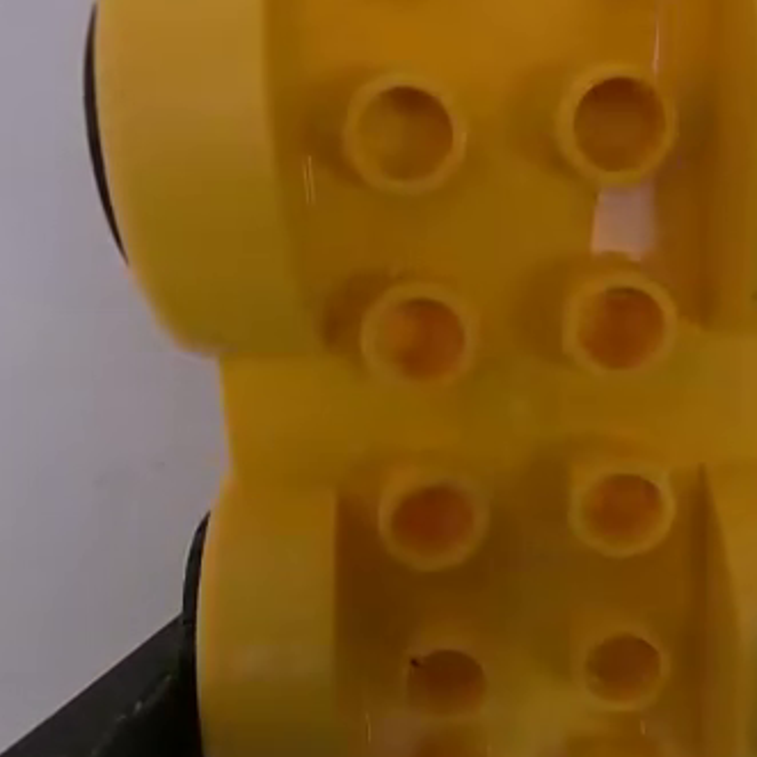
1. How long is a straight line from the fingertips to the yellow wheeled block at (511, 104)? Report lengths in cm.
About 5.8 cm
